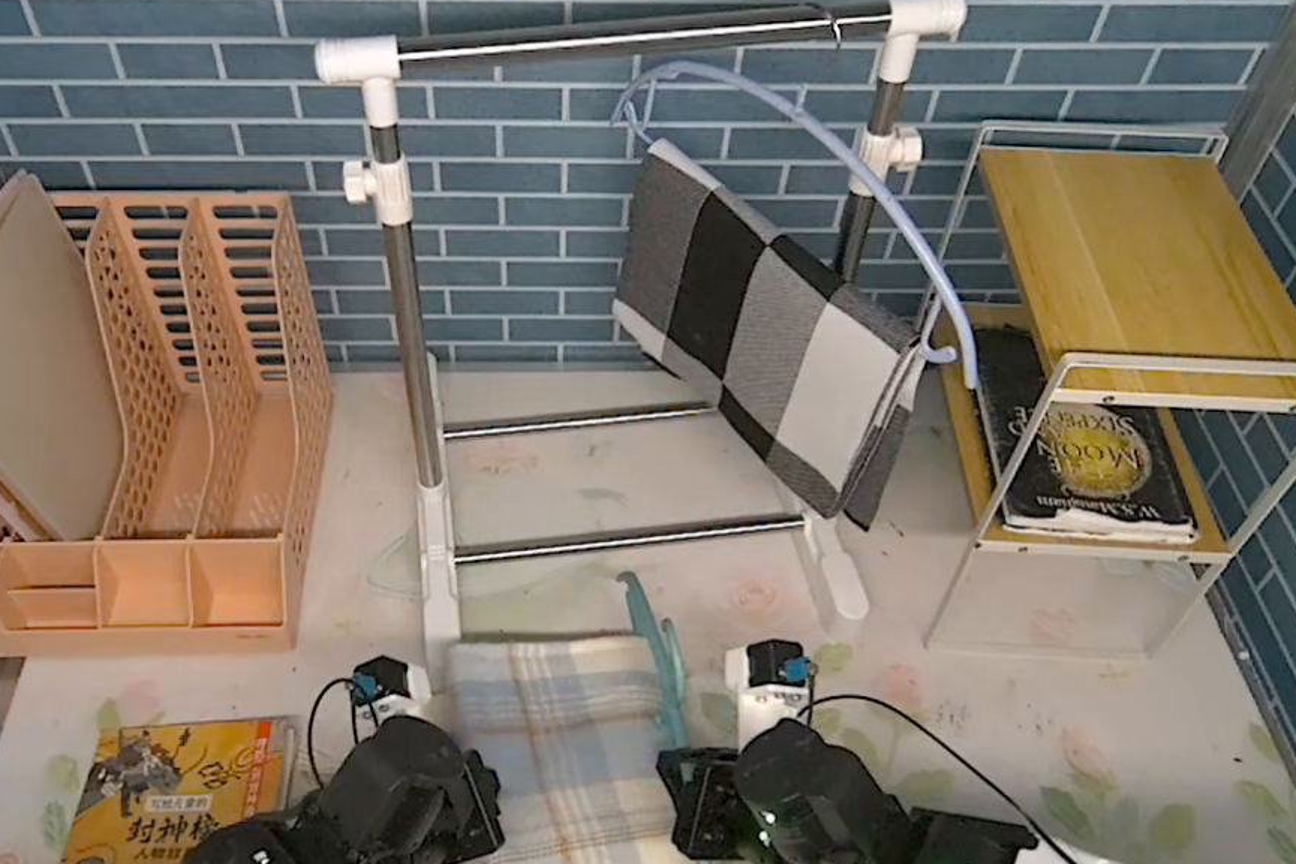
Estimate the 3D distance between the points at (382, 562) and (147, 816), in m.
0.31
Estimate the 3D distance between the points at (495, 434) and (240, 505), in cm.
26.9
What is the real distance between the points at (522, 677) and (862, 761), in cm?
35.6
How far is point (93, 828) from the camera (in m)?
0.90
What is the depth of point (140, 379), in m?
1.07
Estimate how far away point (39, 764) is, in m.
0.93
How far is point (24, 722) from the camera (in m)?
0.96
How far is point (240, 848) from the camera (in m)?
0.61
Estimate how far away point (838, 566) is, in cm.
102.3
